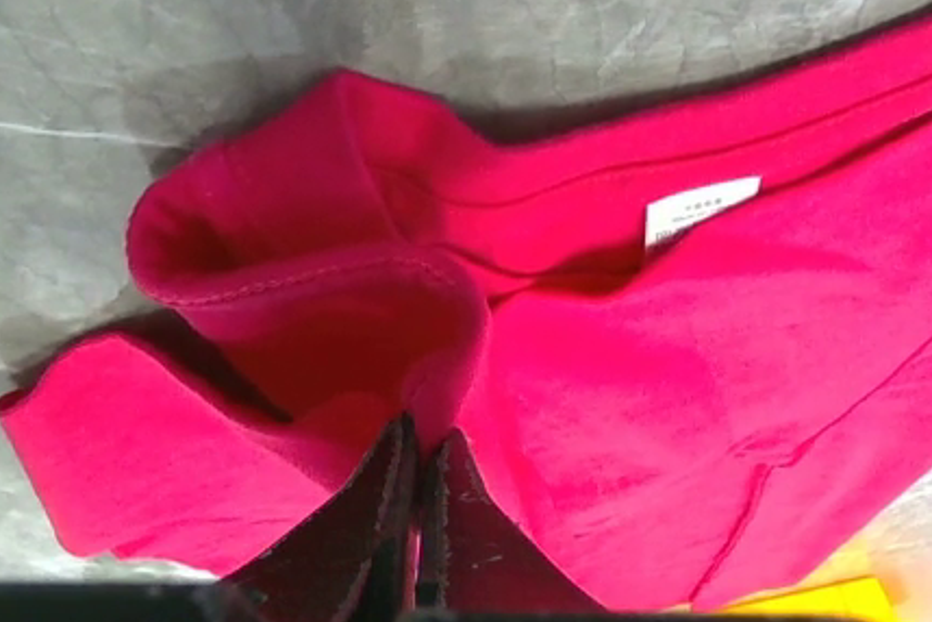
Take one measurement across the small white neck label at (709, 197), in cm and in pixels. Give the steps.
Real size ≈ 2.4 cm
Opposite edges: (647, 229), (752, 176)
Size in the image = √((752 - 647)² + (229 - 176)²) = 118 px
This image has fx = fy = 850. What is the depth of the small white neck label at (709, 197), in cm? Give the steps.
Distance from the camera = focal length · real size / size in the image = 850 · 2.4 / 118 = 17.3 cm
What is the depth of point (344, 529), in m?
0.095
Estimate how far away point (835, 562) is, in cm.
71.7
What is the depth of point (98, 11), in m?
0.116
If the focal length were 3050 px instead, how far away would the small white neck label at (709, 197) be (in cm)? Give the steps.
Distance from the camera = focal length · real size / size in the image = 3050 · 2.4 / 118 = 62.0 cm
